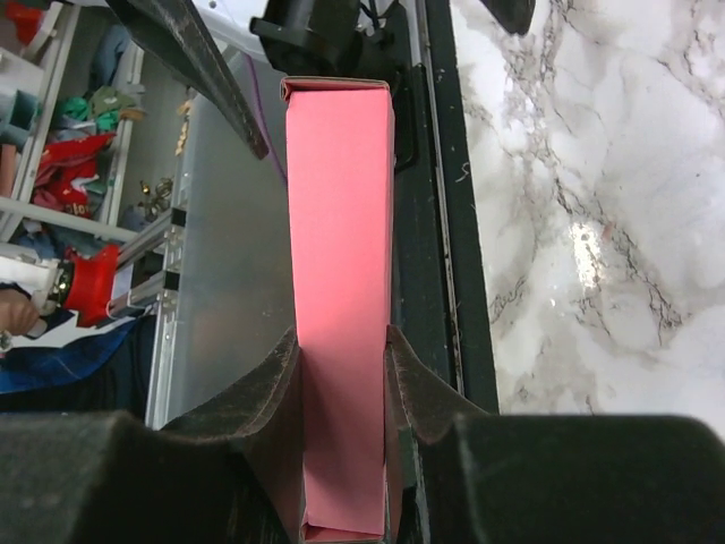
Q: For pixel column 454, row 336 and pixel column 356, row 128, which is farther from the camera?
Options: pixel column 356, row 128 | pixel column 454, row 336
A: pixel column 454, row 336
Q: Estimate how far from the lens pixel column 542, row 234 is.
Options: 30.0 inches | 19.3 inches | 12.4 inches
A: 12.4 inches
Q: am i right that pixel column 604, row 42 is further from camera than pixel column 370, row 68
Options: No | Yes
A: No
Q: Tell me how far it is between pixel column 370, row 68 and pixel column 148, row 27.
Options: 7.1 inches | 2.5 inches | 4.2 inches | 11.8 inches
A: 11.8 inches
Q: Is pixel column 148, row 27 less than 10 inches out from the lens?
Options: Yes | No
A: Yes
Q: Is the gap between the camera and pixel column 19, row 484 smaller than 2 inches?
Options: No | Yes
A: Yes
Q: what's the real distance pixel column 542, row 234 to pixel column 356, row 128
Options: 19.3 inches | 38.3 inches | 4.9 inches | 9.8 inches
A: 9.8 inches
